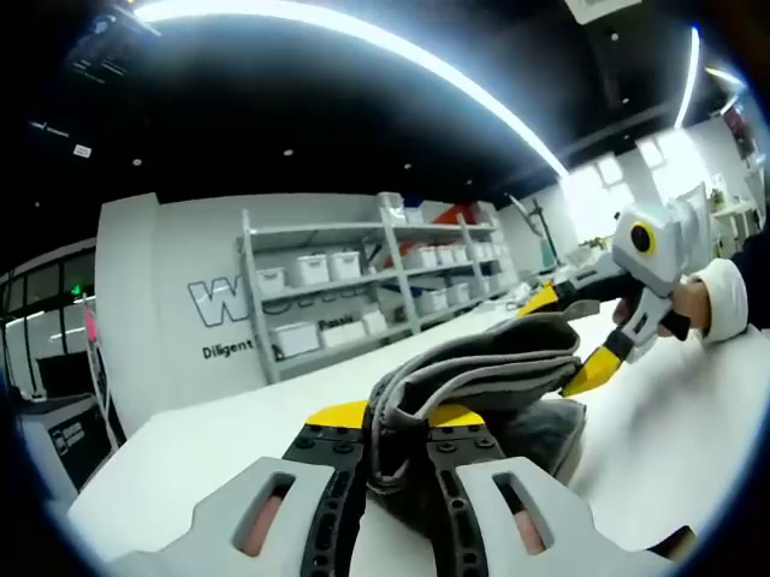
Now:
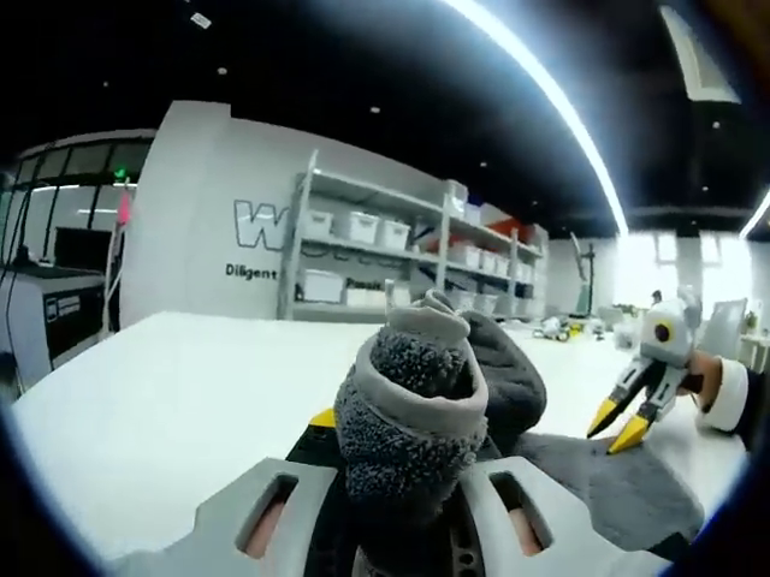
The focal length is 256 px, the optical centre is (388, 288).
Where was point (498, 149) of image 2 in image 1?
[416, 146]
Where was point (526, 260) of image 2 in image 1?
[481, 238]
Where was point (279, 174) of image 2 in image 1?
[221, 244]
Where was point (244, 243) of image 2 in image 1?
[211, 323]
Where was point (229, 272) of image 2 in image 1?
[207, 355]
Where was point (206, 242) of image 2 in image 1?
[175, 334]
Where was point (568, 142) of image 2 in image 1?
[479, 113]
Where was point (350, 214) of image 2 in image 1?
[298, 261]
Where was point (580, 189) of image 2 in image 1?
[507, 152]
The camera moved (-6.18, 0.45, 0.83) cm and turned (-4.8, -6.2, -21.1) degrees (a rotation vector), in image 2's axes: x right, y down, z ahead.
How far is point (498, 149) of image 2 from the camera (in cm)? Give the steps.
In image 1: (416, 146)
Lens distortion: too large to triangulate
Depth by eye ≈ 261.6 cm
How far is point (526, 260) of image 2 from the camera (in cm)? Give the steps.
In image 1: (481, 238)
Lens distortion: too large to triangulate
Depth by eye ≈ 439.0 cm
